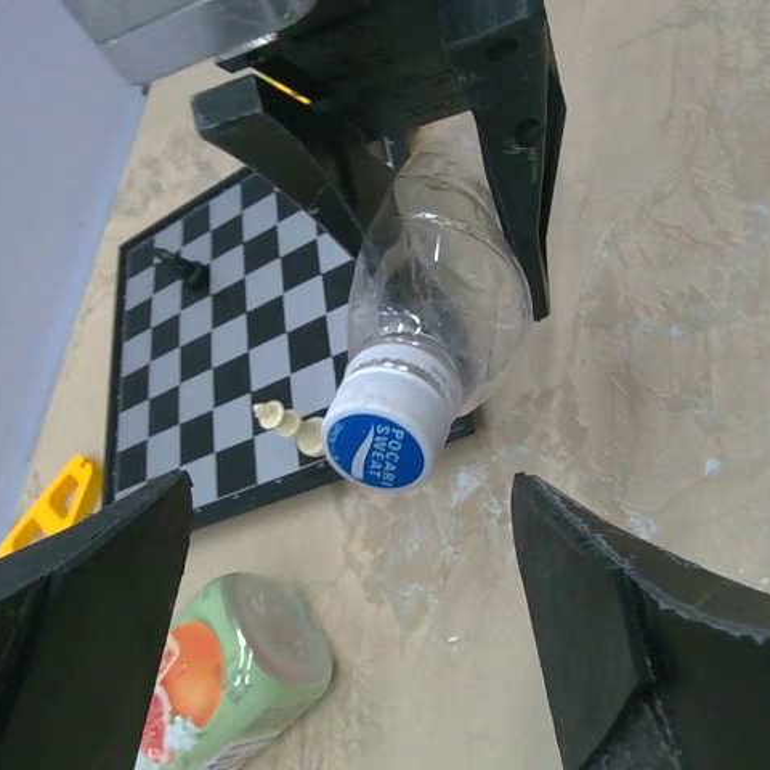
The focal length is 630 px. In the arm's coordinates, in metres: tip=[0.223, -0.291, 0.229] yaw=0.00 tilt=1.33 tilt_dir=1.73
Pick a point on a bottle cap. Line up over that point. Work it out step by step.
Bottle cap: pixel (393, 409)
Where the gripper would land: (365, 500)
Offset right in the image ≈ 0.016 m
Offset up in the image ≈ 0.016 m
Image right, in the arm's axes = (cos(yaw), sin(yaw)) = (cos(0.00), sin(0.00)) = (1.000, 0.000)
Image up, in the arm's axes = (-sin(yaw), cos(yaw)) = (0.000, 1.000)
Move = offset right × image right + offset up × image up = 0.016 × (1.000, 0.000) + 0.016 × (0.000, 1.000) = (0.016, 0.016) m
New position = tip + move = (0.223, -0.291) + (0.016, 0.016) = (0.239, -0.275) m
Length of the move = √(0.016² + 0.016²) = 0.023 m
Lined up to begin with (within 0.02 m)? 0.023 ≥ 0.02, so no
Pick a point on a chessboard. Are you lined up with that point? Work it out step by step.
Chessboard: pixel (243, 340)
Where the gripper would land: (365, 500)
Offset right in the image ≈ -0.225 m
Offset up in the image ≈ 0.198 m
Image right, in the arm's axes = (cos(yaw), sin(yaw)) = (cos(0.00), sin(0.00)) = (1.000, 0.000)
Image up, in the arm's axes = (-sin(yaw), cos(yaw)) = (0.000, 1.000)
Move = offset right × image right + offset up × image up = -0.225 × (1.000, 0.000) + 0.198 × (0.000, 1.000) = (-0.225, 0.198) m
New position = tip + move = (0.223, -0.291) + (-0.225, 0.198) = (-0.002, -0.093) m
Length of the move = √((-0.225)² + 0.198²) = 0.300 m
Lined up (within 0.02 m)? 0.300 ≥ 0.02, so no
